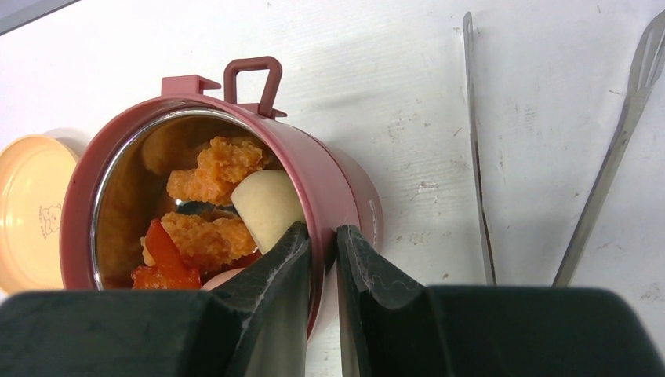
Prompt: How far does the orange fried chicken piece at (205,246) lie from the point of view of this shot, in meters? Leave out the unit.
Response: 0.182

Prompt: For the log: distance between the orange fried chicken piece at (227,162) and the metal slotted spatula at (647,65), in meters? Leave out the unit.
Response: 0.285

